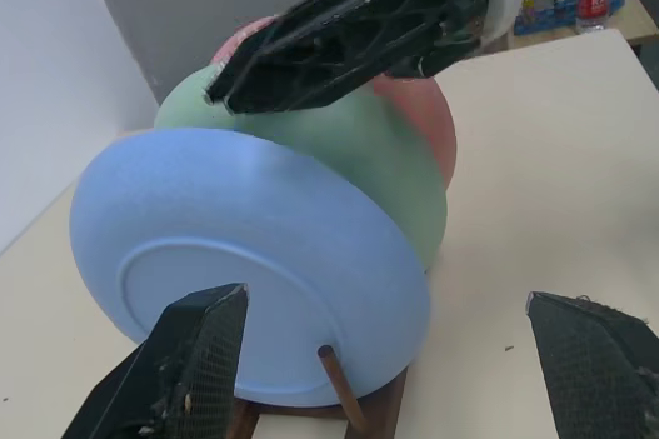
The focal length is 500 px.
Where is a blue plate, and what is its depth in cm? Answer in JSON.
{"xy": [183, 210], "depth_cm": 17.6}
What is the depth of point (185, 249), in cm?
18.7
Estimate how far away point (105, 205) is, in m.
0.188
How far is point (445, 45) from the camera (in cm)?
16.1
